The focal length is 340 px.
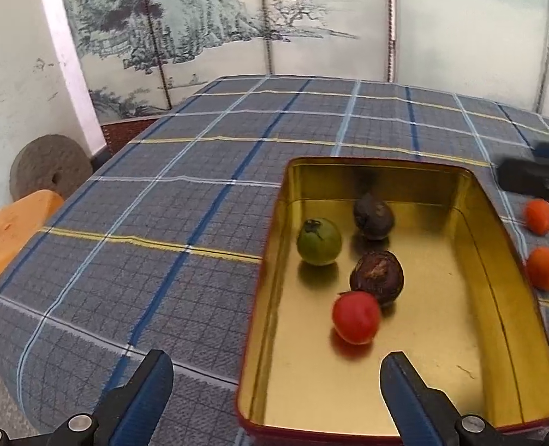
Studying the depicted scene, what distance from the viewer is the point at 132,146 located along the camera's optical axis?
49.5cm

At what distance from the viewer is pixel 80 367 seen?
0.20 metres

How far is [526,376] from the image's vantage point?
0.15 meters

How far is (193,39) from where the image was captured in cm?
118.9

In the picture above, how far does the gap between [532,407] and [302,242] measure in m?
0.20

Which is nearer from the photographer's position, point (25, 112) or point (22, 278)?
point (22, 278)

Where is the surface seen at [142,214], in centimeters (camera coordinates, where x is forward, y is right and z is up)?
(34.2, -14.2, 1.1)

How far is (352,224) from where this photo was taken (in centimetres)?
29.5

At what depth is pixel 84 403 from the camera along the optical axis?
0.18 m

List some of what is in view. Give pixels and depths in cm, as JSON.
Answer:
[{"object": "gold tin", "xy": [519, 289], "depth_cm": 17.7}]

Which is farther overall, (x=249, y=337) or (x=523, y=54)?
(x=523, y=54)

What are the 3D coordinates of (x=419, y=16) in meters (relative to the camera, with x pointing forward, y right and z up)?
(0.760, 0.404, 0.604)

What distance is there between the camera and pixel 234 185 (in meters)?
0.37

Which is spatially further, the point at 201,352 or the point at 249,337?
the point at 201,352

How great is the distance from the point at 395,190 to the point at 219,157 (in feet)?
0.74

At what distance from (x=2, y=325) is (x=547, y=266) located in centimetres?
49.7

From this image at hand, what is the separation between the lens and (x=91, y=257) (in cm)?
29.7

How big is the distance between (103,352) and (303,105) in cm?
48.1
